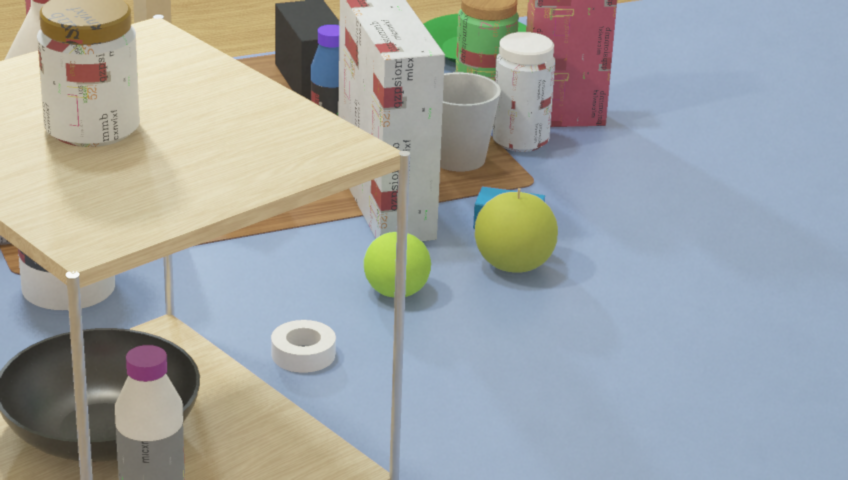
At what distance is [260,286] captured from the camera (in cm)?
180.8

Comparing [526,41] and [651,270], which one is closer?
[651,270]

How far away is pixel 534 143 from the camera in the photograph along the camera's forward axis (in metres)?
2.06

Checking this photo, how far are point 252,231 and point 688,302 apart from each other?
1.451ft

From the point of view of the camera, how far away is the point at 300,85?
214.8 centimetres

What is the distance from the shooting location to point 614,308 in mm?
1795

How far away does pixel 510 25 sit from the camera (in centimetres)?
207.6

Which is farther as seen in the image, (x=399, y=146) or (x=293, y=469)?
(x=399, y=146)

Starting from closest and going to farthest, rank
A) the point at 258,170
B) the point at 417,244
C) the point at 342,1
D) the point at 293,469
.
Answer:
1. the point at 258,170
2. the point at 293,469
3. the point at 417,244
4. the point at 342,1

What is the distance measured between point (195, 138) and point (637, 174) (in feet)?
2.48

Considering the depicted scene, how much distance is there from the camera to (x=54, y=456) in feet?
5.05

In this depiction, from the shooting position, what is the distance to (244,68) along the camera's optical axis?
150.7 centimetres

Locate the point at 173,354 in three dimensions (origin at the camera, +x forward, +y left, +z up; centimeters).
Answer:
(160.4, 21.4, -9.8)

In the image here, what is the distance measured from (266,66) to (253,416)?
740 mm

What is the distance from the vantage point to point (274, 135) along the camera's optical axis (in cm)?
140.5

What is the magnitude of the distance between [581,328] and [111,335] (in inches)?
17.33

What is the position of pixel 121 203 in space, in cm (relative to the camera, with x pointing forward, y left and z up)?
(130.5, 21.0, 2.5)
